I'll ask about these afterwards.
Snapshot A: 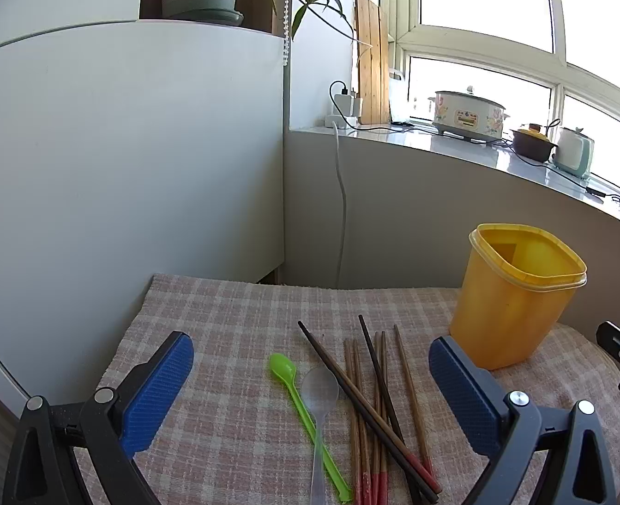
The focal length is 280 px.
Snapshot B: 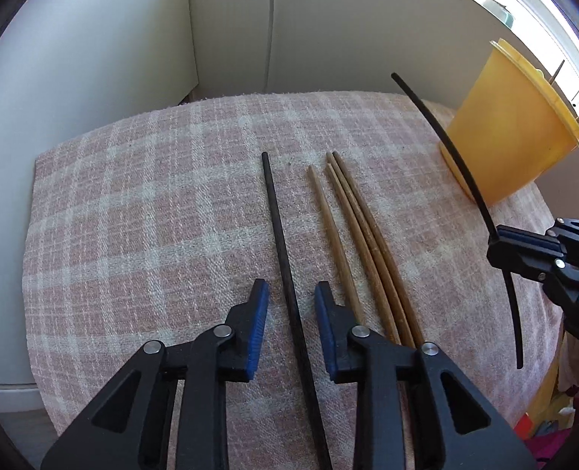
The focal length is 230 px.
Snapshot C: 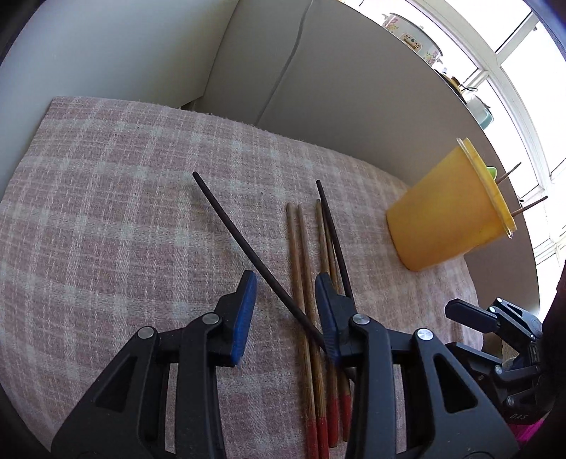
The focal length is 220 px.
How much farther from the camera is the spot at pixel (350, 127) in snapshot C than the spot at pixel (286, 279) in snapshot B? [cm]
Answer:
28.1 cm
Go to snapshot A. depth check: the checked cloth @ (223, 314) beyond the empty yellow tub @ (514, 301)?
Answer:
yep
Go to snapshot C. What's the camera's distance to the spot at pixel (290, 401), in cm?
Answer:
12.8 cm
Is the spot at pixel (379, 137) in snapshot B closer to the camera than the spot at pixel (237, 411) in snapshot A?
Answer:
yep
